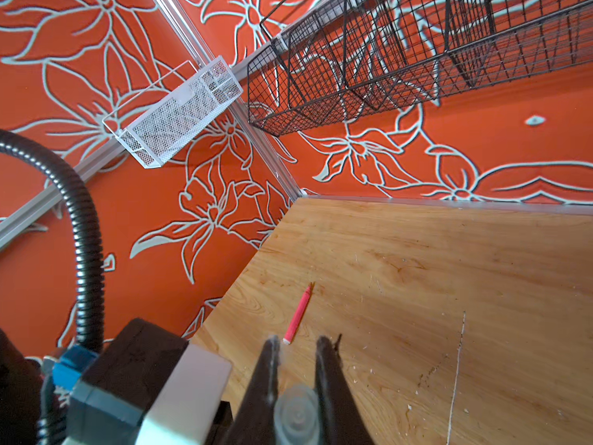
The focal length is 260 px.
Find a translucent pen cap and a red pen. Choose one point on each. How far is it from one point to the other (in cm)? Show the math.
Translucent pen cap: pixel (296, 414), depth ≈ 6.2 cm
Red pen: pixel (298, 314), depth ≈ 52.5 cm
Offset across the image ≈ 16.3 cm
Depth offset = 52.5 − 6.2 = 46.3 cm
Total distance = √(offset across the image² + depth offset²) = √(16.3² + 46.3²) = 49.1 cm
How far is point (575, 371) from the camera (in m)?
0.28
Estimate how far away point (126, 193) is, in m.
0.61
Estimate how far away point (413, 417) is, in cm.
32.4
